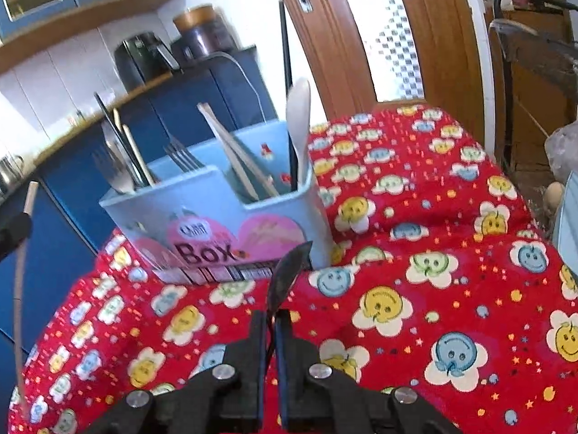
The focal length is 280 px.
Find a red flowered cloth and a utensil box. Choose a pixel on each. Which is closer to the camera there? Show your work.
Red flowered cloth: at (444, 295), depth ~ 15.7 cm
Utensil box: at (192, 225), depth ~ 21.1 cm
Compare the depths: 15.7 < 21.1
Closer to the camera: red flowered cloth
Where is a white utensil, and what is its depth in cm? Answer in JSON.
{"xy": [298, 98], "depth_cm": 16.8}
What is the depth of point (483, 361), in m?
0.114
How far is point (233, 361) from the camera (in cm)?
8.6
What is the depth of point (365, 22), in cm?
91.5
